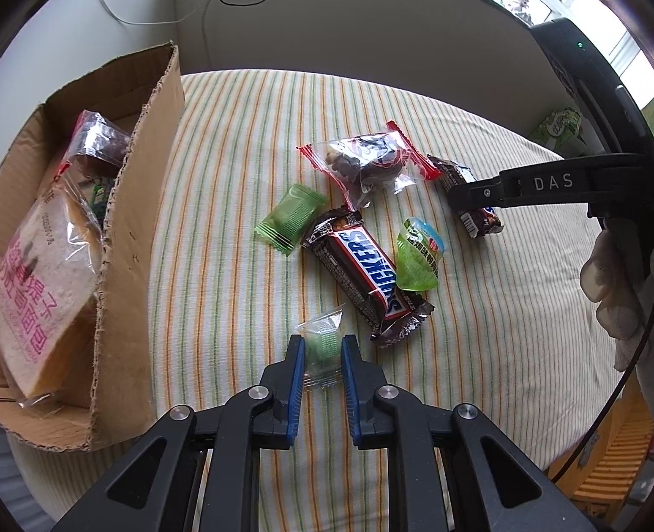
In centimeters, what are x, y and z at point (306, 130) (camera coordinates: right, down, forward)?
(-1.5, -10.1, 17.6)

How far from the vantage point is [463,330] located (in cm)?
14.3

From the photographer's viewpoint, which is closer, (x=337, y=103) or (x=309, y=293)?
(x=309, y=293)

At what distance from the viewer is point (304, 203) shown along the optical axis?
0.15m

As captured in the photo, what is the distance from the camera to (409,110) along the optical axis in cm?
21.3

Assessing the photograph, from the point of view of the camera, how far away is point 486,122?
0.799 ft

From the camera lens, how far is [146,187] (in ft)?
0.35

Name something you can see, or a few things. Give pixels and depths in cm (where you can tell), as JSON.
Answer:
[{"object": "red-edged clear packet", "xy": [366, 164]}, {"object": "small clear-wrapped green candy", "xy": [326, 329]}, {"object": "open cardboard box", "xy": [129, 231], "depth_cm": 8.7}, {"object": "bagged bread slice", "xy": [36, 282]}, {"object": "green jelly cup", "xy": [419, 257], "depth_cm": 13.3}, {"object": "green packet", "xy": [292, 217], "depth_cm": 14.3}]

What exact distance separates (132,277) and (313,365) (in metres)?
0.09

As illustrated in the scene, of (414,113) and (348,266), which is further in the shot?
(414,113)

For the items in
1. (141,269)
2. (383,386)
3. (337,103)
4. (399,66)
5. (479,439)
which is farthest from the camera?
(399,66)

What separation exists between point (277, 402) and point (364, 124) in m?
0.20

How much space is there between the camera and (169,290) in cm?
12.0

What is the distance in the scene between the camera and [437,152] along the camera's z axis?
197mm

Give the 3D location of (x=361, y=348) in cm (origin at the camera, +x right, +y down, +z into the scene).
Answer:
(1.8, 4.2, 12.9)

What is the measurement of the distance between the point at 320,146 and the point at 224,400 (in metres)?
0.15

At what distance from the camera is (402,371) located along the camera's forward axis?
0.13 m

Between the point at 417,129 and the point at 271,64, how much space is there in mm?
486
